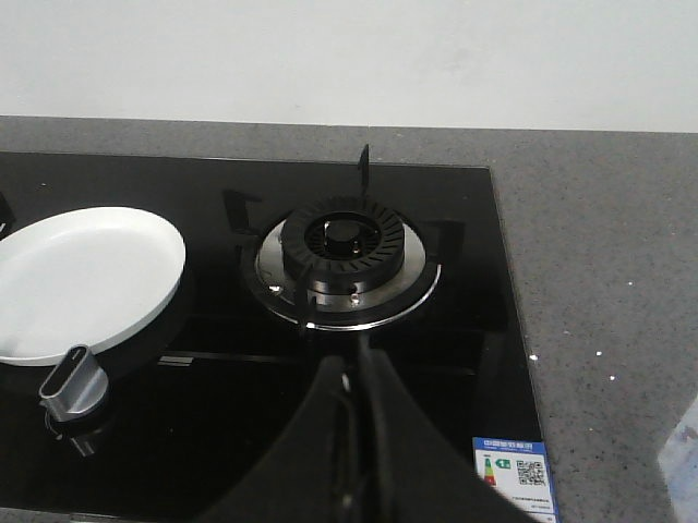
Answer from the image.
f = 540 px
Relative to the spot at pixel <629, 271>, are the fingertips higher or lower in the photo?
Lower
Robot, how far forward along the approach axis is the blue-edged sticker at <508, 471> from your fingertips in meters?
0.170 meters
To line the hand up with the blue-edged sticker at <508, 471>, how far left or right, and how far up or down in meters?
Right 0.097 meters; down 0.177 meters
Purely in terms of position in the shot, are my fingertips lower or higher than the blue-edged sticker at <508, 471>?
Higher
